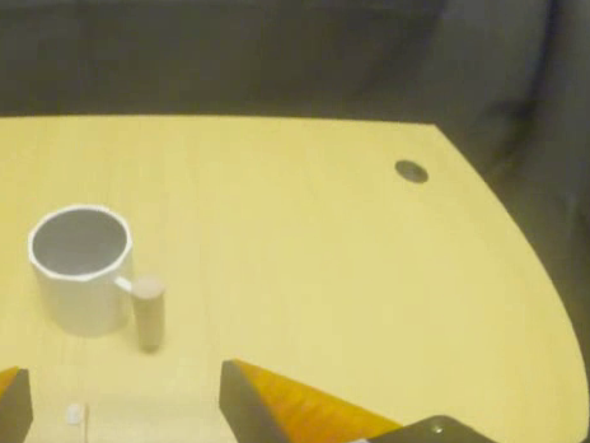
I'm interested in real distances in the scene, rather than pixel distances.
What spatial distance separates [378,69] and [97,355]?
65.7cm

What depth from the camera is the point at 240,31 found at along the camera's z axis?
1.924 feet

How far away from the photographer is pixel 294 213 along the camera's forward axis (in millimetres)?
473

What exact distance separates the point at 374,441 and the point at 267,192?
41.7cm

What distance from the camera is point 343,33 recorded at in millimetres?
629

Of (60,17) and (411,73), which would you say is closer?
(60,17)

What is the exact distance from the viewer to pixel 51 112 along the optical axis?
60.2 centimetres

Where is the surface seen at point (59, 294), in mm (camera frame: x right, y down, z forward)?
(-155, 58, 247)

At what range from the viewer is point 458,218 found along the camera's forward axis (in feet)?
1.724

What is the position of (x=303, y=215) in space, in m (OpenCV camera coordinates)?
(0.010, -0.008, 0.472)

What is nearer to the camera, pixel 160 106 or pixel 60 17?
pixel 60 17

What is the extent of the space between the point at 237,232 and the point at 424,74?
53.2cm

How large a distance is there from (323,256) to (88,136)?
356 mm

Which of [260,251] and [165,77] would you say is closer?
[260,251]

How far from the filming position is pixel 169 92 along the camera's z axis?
630 millimetres

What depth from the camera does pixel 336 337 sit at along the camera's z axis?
1.167ft

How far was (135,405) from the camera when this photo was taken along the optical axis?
10.16 inches

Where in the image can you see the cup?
(83,267)
